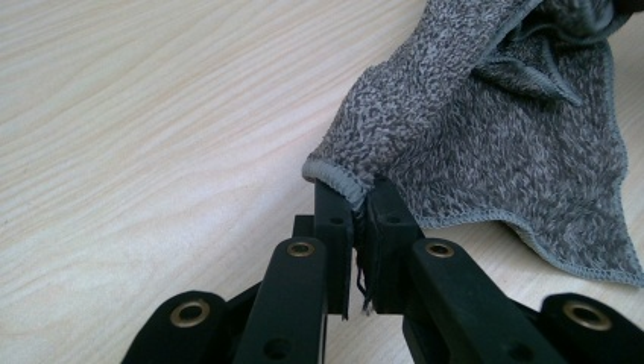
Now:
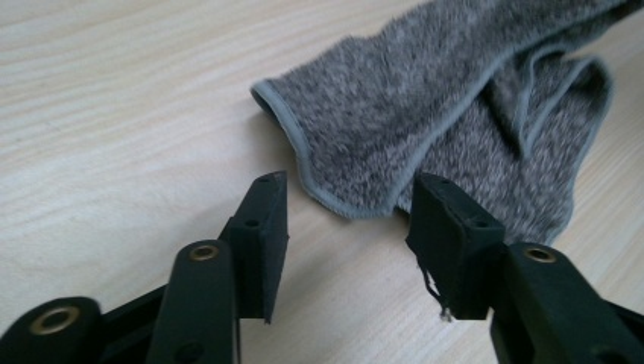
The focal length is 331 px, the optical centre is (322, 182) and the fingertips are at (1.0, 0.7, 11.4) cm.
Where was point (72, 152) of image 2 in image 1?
[47, 225]
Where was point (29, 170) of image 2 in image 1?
[15, 247]
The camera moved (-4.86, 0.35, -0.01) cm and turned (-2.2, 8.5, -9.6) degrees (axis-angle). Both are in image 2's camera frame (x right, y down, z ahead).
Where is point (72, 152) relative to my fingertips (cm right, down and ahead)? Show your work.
In image 1: (47, 225)
Lens distortion: small
Corrected for the turn = (47, 225) rotated by (2.2, -8.5, 9.6) degrees = (-51, 160)
Shift in x = -51 - 72 = -123 px
Pixels from centre = -51 - 322 = -373 px
Depth = (focal length × move right - pixels from centre × move ahead) / shift = (331 × (-4.86) - (-373) × (-0.01)) / (-123) = (-1608.66 - 3.73) / (-123) = -1612.39 / (-123) = 13.1 cm
Right of the camera = (x - centre x) × depth / focal length = (72 - 322) × 13.1 / 331 = -9.9 cm
Down from the camera = (y - centre y) × depth / focal length = (152 - 182) × 13.1 / 331 = -1.2 cm
From the fingertips = (right, down, depth) - fingertips = (-9.9, -1.2, 13.1) - (1.0, 0.7, 11.4) = (-10.9, -1.9, 1.7) cm
If I closed now, would that point be between the fingertips? no
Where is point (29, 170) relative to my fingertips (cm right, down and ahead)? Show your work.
In image 1: (15, 247)
Lens distortion: small
Corrected for the turn = (15, 247) rotated by (2.2, -8.5, 9.6) degrees = (-97, 179)
Shift in x = -97 - 29 = -126 px
Pixels from centre = -97 - 322 = -419 px
Depth = (focal length × move right - pixels from centre × move ahead) / shift = (331 × (-4.86) - (-419) × (-0.01)) / (-126) = (-1608.66 - 4.19) / (-126) = -1612.85 / (-126) = 12.8 cm
Right of the camera ≈ -11.5 cm
Down from the camera ≈ -0.5 cm
From the fingertips = (right, down, depth) - fingertips = (-11.5, -0.5, 12.8) - (1.0, 0.7, 11.4) = (-12.5, -1.2, 1.4) cm
If I closed now, would that point be between the fingertips? no
